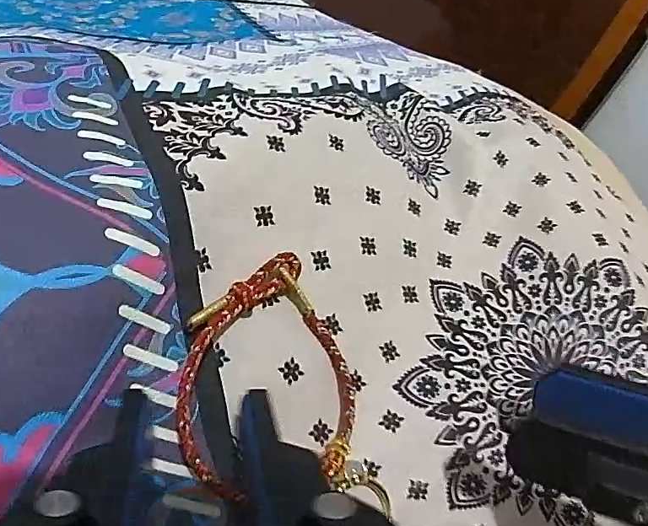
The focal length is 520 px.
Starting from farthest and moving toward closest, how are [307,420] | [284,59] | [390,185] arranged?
[284,59] > [390,185] > [307,420]

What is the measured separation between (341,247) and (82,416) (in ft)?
0.313

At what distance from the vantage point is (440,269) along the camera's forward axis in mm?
188

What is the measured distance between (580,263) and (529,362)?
0.044 m

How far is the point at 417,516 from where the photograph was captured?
137 millimetres

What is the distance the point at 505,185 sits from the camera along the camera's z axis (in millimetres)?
205

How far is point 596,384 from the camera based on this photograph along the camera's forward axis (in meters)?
0.124

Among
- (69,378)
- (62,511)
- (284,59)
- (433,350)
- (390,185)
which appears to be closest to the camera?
(62,511)

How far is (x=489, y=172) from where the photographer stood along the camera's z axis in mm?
207

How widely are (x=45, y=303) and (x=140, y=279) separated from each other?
0.99 inches

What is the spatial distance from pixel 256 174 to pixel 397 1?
200.8cm

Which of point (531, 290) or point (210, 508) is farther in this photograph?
point (531, 290)

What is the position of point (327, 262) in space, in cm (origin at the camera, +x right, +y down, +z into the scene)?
(0.1, 0.0, 16.2)

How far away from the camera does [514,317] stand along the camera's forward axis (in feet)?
0.586

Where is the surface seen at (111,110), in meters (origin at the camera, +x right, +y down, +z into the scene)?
(-0.067, -0.051, 0.153)

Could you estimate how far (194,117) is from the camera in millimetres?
165

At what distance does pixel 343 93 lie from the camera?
21.0 centimetres

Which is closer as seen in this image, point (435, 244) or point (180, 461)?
point (180, 461)

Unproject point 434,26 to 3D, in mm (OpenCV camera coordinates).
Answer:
(478, -916, 1873)

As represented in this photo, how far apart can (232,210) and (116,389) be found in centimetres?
6.2

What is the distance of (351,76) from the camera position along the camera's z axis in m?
0.230

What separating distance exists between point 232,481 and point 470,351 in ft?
0.298

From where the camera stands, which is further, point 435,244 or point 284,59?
point 284,59
